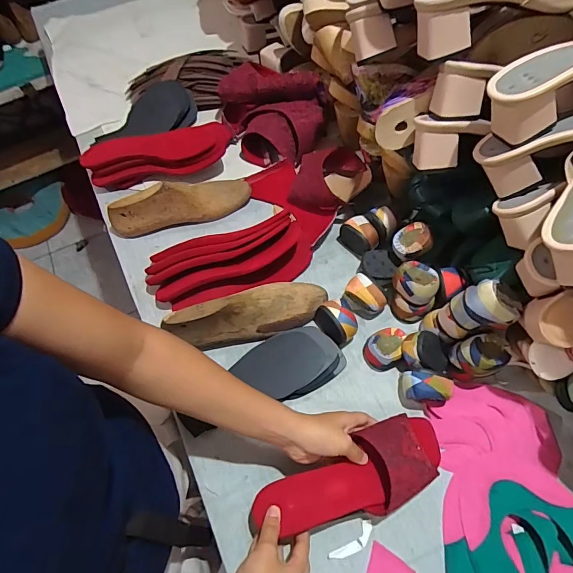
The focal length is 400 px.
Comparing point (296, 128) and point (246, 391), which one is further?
point (296, 128)

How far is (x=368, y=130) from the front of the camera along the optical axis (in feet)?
2.04

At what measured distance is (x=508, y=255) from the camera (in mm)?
493

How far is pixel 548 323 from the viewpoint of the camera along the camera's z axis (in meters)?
0.42

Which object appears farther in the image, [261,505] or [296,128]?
[296,128]

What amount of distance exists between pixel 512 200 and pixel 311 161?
340 mm

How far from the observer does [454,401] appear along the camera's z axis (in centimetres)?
53.8

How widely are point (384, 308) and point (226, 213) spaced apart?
1.039 ft

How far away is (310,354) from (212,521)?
243mm

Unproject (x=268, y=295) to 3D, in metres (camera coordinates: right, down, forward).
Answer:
(-0.026, 0.013, 0.574)

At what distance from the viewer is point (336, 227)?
2.264 ft

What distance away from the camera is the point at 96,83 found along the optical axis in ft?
2.93

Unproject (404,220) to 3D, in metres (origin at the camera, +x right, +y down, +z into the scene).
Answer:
(0.182, -0.101, 0.614)

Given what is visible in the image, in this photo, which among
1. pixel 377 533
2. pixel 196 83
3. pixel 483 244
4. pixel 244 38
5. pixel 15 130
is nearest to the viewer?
pixel 377 533

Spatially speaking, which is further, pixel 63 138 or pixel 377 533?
pixel 63 138

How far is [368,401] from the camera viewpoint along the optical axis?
0.55 meters

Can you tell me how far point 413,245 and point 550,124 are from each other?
0.22 m

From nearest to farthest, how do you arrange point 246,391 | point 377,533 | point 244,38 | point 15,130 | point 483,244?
point 246,391 < point 377,533 < point 483,244 < point 244,38 < point 15,130

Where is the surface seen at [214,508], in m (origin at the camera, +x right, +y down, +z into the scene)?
(-0.091, 0.279, 0.501)

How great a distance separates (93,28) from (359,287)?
98.0 centimetres

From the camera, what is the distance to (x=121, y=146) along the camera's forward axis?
727 millimetres

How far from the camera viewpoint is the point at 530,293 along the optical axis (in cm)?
46.0

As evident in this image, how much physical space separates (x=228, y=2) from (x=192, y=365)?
968 millimetres
